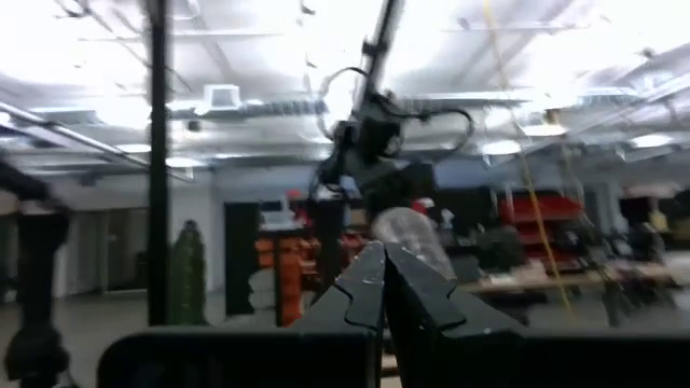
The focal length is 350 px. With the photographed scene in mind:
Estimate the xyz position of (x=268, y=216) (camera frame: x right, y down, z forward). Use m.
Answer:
(-0.720, 0.183, 3.241)

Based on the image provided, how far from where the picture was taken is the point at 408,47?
3.37 m

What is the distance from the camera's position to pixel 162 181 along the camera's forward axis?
2.344ft

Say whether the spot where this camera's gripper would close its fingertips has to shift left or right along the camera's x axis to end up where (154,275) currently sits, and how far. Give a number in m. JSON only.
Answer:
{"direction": "left", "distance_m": 0.399}

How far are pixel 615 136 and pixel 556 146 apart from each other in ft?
2.32

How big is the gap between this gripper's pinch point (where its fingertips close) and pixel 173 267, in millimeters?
630

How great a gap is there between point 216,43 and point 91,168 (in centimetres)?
304.1

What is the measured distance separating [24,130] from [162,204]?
4.86 metres

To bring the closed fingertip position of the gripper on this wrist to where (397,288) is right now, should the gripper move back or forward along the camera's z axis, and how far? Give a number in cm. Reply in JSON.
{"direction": "back", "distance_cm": 2.5}

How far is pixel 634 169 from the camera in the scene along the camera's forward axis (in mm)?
4743

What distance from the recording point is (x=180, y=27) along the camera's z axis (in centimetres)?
308.3

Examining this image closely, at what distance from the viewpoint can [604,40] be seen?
335.3 centimetres

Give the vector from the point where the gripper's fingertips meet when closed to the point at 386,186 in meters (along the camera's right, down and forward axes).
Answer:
(0.042, -0.031, 0.354)

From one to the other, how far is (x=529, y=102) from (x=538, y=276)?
2508mm

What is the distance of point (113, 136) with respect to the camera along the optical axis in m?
4.38

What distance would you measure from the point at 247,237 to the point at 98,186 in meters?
2.34

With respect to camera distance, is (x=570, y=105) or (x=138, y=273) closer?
(x=570, y=105)

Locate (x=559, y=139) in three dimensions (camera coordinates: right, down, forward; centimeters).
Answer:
(289.8, -77.6, 475.0)

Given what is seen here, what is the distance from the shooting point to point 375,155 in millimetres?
512

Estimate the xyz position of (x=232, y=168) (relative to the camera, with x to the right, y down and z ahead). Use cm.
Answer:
(-164.2, -39.6, 501.3)

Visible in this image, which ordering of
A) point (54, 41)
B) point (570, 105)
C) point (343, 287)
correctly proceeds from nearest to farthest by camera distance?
point (343, 287) < point (54, 41) < point (570, 105)

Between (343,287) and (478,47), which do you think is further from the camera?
(478,47)

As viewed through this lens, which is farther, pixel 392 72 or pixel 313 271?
pixel 392 72

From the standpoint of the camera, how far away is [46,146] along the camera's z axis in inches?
177.77

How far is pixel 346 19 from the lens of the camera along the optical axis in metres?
3.06

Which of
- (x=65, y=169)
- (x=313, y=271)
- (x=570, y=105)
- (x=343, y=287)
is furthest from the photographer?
(x=65, y=169)

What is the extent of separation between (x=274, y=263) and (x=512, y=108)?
11.059ft
